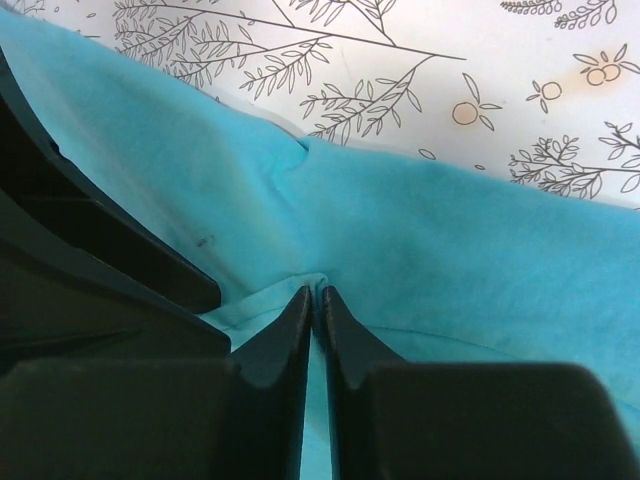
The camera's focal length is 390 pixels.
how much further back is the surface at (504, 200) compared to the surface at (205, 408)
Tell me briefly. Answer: Roughly 10.1 cm farther from the camera.
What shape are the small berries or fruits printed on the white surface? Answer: Round
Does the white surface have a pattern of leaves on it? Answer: Yes, leafy branches
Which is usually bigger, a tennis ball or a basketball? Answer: A basketball
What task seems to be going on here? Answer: The gripper seems to be pinching a fold of cloth, perhaps to fold or move it.
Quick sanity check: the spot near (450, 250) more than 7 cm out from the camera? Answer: Yep.
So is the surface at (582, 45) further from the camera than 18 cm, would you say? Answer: Nope.
